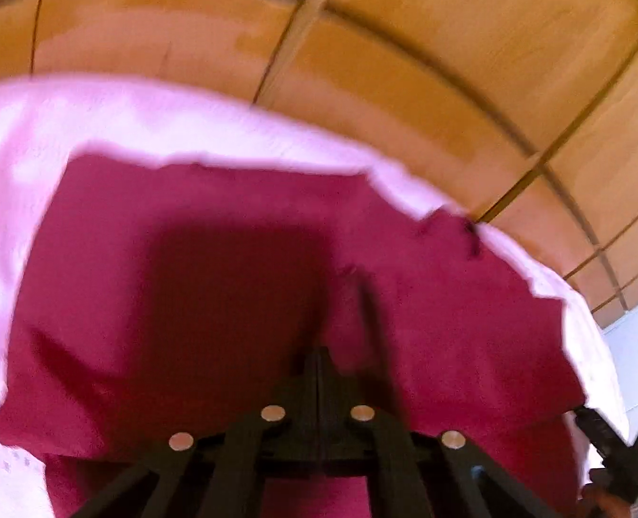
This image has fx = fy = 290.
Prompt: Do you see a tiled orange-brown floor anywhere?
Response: yes

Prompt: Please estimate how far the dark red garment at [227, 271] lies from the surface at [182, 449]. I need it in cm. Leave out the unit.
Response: 9.3

